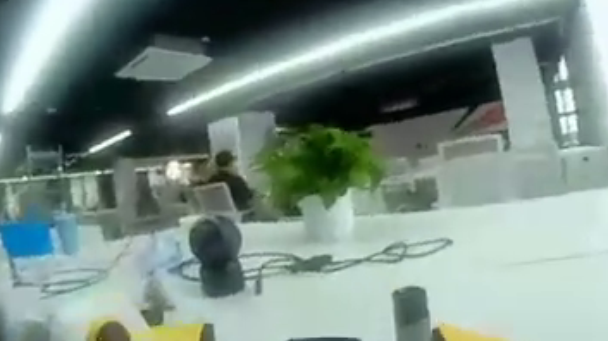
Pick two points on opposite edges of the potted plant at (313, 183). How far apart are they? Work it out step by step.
Physical size ~ 27.7 cm
Endpoints: (288, 210), (361, 134)
Size in the image = sqrt((361 - 288)**2 + (210 - 134)**2) = 105 px
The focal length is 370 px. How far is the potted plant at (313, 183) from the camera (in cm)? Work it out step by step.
Distance = focal length * physical size / size in the image = 370 * 27.7 / 105 = 97.6 cm
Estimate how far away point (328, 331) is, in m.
0.395
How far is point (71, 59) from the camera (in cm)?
310.5
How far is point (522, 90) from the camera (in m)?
4.702
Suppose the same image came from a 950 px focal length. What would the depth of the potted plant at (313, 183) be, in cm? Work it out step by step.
Distance = focal length * physical size / size in the image = 950 * 27.7 / 105 = 250.6 cm
